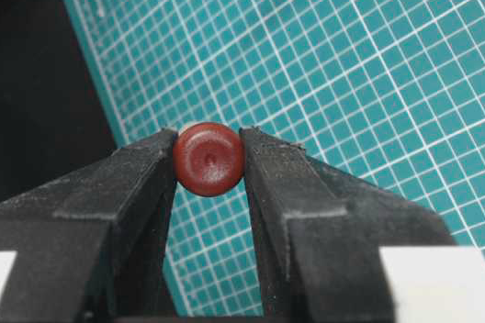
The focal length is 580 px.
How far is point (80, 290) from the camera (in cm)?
6.7
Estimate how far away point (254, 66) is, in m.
0.332
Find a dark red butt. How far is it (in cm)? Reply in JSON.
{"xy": [208, 159], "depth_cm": 14.5}
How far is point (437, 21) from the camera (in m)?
0.268
